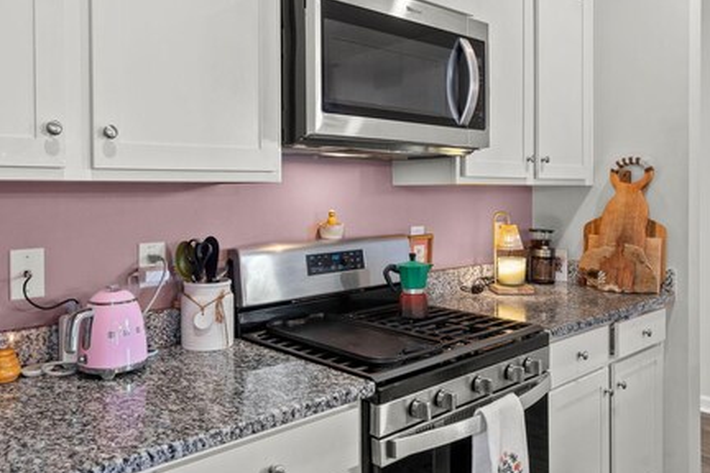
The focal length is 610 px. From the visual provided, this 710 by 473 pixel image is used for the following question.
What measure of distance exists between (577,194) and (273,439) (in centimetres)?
212

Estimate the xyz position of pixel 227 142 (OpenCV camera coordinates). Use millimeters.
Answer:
(-299, -222, 1419)

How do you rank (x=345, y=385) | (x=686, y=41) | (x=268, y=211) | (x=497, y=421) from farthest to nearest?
1. (x=686, y=41)
2. (x=268, y=211)
3. (x=497, y=421)
4. (x=345, y=385)

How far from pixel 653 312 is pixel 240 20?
6.36ft

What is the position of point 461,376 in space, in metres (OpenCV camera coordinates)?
(0.26, 0.34, 1.55)

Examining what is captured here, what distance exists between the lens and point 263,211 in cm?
188

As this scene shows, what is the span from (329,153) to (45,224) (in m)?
0.86

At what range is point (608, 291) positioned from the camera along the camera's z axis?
257 centimetres

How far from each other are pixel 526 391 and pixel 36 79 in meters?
1.45

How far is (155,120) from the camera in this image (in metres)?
1.29

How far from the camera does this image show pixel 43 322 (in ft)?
4.73

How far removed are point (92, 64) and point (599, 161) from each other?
225cm

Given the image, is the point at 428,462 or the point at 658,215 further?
the point at 658,215

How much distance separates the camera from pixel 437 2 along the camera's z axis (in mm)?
1846

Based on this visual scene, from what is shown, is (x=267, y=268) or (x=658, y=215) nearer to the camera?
(x=267, y=268)

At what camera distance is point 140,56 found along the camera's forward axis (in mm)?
1257

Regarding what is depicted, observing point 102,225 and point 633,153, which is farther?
point 633,153

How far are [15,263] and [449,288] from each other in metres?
1.62

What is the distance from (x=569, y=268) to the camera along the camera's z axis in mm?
2839

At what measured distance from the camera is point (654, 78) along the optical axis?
2.58 meters

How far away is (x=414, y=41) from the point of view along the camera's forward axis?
1.75m

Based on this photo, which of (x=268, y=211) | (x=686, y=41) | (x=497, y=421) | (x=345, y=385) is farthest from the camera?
(x=686, y=41)

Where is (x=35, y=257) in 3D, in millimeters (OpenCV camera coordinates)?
(-751, 48, 1416)
